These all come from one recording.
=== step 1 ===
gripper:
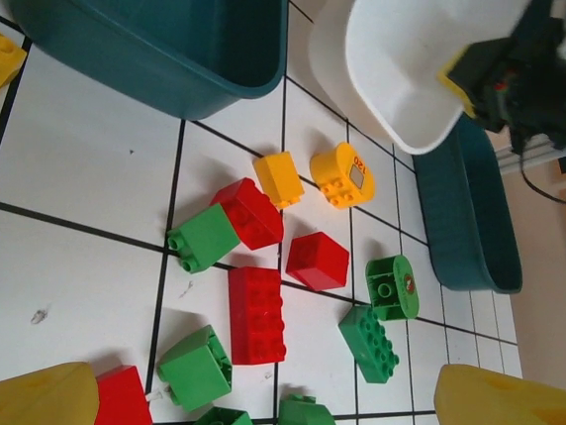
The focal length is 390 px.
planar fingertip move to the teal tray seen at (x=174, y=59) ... left: 2 inches and up: 3 inches
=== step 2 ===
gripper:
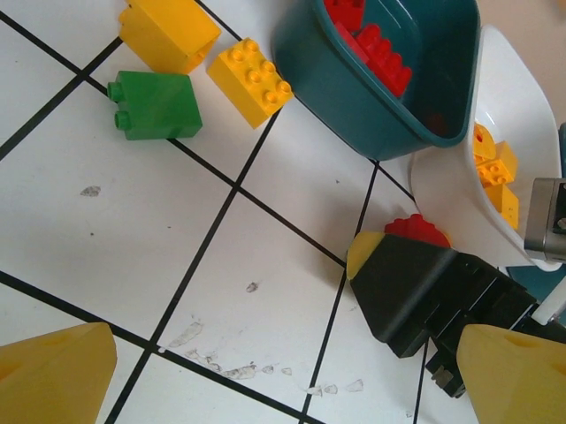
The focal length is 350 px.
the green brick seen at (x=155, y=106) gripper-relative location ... left: 3 inches, up: 2 inches and forward: 5 inches
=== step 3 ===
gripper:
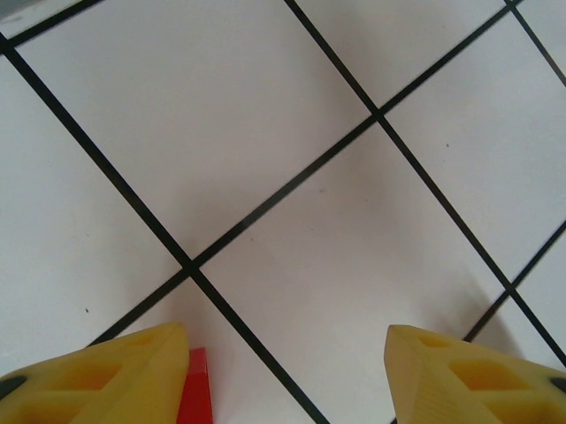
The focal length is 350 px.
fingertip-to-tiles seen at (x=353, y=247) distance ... 2 inches
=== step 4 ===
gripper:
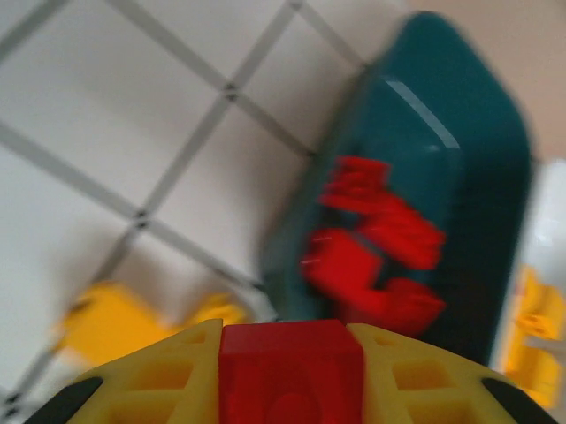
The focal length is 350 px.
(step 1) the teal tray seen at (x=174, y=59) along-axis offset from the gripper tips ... 6 inches
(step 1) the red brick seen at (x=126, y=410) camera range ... 8 inches
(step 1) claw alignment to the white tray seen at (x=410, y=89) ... right: 6 inches and up: 1 inch
